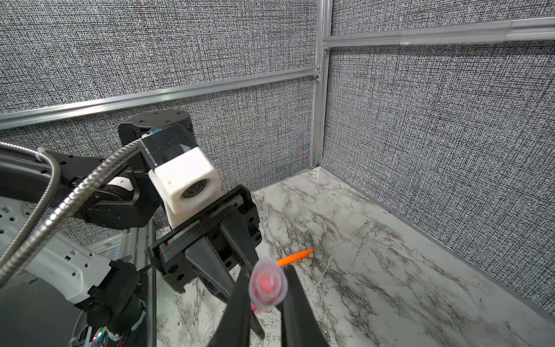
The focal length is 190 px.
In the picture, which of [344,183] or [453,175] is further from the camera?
[344,183]

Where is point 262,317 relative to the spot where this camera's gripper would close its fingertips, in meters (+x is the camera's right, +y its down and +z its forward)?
(-0.017, 0.252, 0.326)

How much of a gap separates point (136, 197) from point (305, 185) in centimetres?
64.7

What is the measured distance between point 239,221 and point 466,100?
583 millimetres

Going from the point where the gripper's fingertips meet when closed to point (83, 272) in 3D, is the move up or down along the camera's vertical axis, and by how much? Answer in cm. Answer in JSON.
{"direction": "down", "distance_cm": 11.5}

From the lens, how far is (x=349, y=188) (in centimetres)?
75.4

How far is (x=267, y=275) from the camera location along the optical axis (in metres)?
0.07

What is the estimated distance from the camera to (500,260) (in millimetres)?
458

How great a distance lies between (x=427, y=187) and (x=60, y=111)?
99.1cm

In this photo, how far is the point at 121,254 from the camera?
0.58 metres

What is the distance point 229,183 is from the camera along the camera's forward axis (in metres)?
0.81

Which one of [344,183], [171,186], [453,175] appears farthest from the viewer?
[344,183]

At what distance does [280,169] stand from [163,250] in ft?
2.49

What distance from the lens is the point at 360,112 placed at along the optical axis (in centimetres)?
70.8

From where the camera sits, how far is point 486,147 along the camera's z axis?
43.9cm

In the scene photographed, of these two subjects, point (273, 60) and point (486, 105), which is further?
point (273, 60)

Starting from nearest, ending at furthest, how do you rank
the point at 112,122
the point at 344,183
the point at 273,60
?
1. the point at 112,122
2. the point at 273,60
3. the point at 344,183

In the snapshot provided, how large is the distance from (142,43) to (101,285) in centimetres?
53.1

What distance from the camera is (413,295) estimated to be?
0.43 metres

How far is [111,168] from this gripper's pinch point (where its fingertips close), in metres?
0.11

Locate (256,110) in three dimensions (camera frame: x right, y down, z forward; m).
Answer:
(-0.052, -0.206, 0.734)

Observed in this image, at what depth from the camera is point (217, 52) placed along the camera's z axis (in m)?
0.60

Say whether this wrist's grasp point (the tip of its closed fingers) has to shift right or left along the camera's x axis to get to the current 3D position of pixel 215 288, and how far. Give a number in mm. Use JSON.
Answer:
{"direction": "left", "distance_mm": 44}

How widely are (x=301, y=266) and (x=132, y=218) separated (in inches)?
16.42

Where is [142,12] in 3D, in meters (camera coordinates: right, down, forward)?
(-0.322, -0.366, 0.490)

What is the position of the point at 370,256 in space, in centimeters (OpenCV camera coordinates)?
(26.7, 21.8, 51.7)
